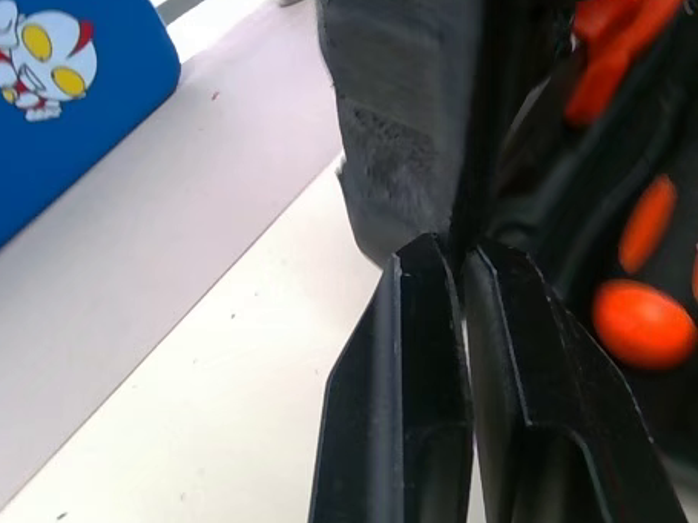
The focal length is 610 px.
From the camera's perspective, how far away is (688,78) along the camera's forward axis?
17.1 centimetres

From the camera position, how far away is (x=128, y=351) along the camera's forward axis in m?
0.258

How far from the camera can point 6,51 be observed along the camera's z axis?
45.4 cm

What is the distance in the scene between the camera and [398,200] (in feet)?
0.396

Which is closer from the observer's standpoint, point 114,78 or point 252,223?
point 252,223

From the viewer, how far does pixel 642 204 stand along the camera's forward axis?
0.485 feet

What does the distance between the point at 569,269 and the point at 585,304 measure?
0.034 ft

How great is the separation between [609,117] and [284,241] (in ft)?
0.468

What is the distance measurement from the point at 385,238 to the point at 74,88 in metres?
0.438

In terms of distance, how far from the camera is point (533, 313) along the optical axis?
7.1 cm

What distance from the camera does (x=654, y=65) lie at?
17.4 centimetres

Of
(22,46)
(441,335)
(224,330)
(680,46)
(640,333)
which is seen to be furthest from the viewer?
(22,46)

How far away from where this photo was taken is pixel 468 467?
63mm

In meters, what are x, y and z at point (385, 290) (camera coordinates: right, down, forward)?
(0.005, 0.004, 0.077)

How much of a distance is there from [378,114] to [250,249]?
6.69 inches

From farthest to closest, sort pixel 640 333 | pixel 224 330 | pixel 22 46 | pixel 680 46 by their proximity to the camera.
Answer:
pixel 22 46 → pixel 224 330 → pixel 680 46 → pixel 640 333

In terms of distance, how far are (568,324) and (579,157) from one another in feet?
0.345

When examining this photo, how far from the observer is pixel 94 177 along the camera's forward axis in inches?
18.42

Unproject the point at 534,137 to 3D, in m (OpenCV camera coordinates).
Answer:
(0.050, -0.034, 0.159)

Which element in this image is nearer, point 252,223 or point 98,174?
point 252,223

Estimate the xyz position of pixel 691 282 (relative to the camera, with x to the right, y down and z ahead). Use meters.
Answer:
(0.078, 0.005, 0.132)

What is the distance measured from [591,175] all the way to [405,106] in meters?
0.082

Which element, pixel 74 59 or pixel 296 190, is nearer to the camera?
pixel 296 190
